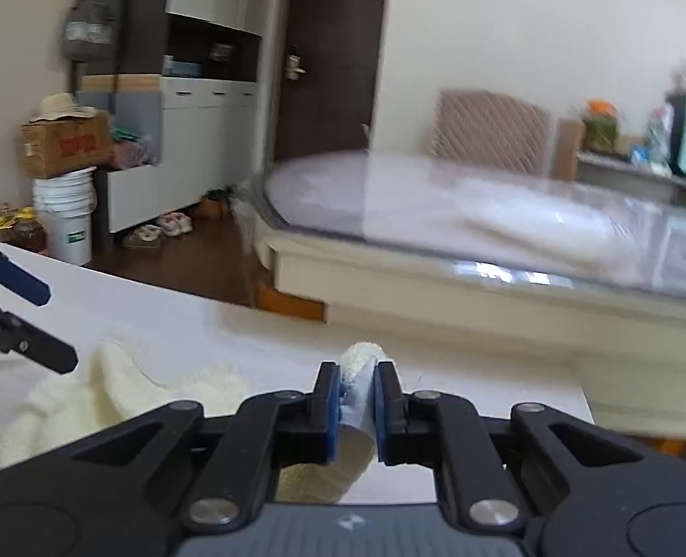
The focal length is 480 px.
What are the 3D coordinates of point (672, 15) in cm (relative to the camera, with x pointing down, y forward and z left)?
(-98.1, 125.3, -123.0)

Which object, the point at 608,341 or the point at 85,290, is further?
the point at 85,290

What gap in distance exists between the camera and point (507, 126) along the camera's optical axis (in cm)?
153.1

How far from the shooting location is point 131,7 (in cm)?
208.2

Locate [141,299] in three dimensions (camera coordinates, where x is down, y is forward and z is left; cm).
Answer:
(2.2, 44.5, 20.1)

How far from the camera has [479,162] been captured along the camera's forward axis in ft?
5.21

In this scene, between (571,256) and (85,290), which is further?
(85,290)

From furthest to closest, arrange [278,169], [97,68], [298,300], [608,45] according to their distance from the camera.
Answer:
[97,68], [608,45], [278,169], [298,300]

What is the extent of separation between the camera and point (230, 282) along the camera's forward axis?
6.795ft

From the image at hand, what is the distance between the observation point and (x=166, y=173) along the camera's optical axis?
2.46 meters

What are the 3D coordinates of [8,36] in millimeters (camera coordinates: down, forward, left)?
(-1040, 1492, 1476)

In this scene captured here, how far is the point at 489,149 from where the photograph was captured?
1.57 metres

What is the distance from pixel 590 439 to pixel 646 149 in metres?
1.74

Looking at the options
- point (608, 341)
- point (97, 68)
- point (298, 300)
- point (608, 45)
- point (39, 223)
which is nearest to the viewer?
point (608, 341)

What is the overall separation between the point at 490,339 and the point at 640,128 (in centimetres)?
155.3

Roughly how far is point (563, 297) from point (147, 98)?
95.74 inches

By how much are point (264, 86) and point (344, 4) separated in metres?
0.82

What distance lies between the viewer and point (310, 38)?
3095 mm

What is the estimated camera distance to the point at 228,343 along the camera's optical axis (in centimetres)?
38.7

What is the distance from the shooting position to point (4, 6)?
139.8cm

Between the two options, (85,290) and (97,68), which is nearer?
(85,290)

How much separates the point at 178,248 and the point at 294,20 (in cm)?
191.9

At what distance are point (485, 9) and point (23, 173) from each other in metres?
2.10
